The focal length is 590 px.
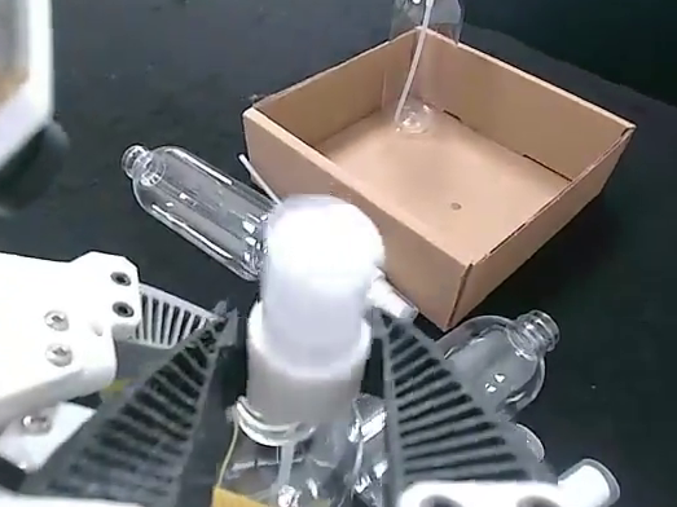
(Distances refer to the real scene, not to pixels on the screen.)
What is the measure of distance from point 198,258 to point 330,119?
0.12 meters

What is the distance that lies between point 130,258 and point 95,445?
219 mm

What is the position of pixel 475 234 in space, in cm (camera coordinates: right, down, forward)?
(7.0, -1.0, 30.8)

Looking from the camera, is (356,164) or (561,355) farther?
(356,164)

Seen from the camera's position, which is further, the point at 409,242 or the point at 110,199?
the point at 110,199

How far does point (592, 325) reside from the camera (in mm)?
282

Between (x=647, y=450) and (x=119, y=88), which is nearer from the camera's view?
(x=647, y=450)

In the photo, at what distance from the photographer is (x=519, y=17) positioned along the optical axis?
2.109 feet

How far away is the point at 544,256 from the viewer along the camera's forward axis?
0.30 metres

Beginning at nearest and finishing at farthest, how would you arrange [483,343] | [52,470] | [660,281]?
[52,470], [483,343], [660,281]

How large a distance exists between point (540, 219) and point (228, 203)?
0.14 meters

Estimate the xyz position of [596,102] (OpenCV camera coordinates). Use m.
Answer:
(0.164, -0.097, 0.385)

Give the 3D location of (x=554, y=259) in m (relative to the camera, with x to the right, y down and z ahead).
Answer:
(0.108, 0.003, 0.305)

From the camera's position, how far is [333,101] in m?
0.34

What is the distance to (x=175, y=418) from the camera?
9.6 centimetres

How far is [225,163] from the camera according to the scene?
34.3 centimetres

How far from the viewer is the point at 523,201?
32.4cm

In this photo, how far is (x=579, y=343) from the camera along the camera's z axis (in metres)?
0.28

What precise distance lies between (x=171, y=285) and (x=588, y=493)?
19.6 centimetres

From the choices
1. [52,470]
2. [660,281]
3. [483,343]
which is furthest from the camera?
[660,281]

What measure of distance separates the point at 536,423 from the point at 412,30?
0.691 feet

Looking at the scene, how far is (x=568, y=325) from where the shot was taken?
0.28 metres

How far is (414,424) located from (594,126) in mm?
260
